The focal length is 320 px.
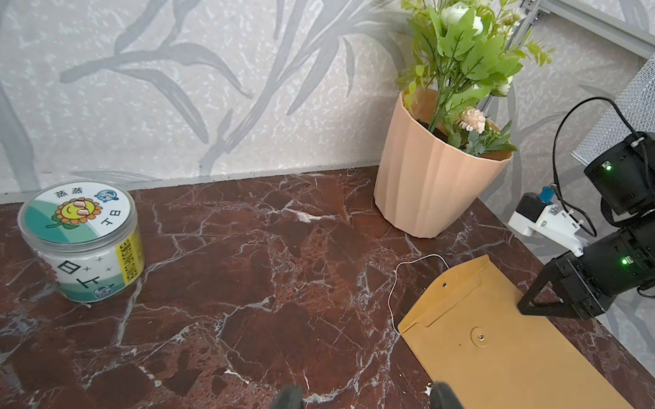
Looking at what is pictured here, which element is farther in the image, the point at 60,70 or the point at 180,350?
the point at 60,70

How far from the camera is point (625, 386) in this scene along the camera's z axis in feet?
1.421

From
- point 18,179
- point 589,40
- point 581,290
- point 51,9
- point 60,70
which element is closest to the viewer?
point 581,290

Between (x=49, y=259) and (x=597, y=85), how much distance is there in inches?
32.89

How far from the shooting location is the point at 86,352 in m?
0.323

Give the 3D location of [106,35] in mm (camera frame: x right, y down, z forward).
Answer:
(-242, -175, 395)

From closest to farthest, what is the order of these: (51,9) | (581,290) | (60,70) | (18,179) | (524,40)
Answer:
(581,290), (51,9), (60,70), (18,179), (524,40)

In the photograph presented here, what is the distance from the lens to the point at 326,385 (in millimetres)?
345

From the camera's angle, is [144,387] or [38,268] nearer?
[144,387]

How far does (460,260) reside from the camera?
546 mm

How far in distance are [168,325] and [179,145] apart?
0.859 ft

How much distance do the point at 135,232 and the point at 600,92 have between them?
0.773 m

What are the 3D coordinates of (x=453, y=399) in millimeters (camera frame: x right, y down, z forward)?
(33, 48, 77)

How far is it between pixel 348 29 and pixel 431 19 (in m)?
0.148

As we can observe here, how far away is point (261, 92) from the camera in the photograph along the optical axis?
0.519 metres

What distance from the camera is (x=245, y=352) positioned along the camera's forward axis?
1.159ft

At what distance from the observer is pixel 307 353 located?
36.6 centimetres

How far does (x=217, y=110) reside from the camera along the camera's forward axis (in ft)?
1.658

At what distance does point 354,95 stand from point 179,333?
455mm

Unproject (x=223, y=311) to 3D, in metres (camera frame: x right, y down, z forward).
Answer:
(-0.117, 0.117, 0.380)

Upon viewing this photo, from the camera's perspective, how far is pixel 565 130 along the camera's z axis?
0.609 metres

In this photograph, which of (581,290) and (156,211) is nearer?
(581,290)
